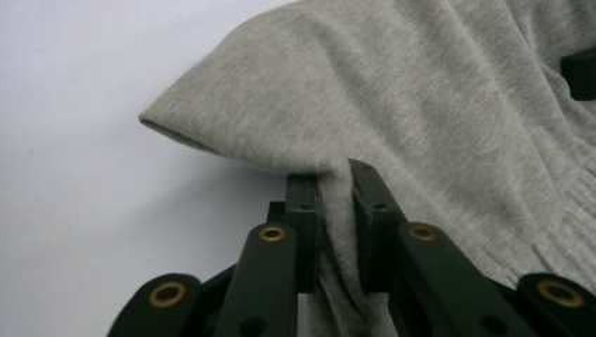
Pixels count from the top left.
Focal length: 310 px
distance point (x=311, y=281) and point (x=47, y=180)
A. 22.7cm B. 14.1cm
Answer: B
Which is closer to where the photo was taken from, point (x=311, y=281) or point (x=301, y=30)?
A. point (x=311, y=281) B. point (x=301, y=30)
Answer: A
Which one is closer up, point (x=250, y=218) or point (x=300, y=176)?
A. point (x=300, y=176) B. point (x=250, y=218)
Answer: A
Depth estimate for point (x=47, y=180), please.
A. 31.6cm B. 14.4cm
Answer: B
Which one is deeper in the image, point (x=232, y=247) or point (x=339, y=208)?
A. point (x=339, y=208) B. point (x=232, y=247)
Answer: B
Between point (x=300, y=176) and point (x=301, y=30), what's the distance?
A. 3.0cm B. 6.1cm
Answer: B
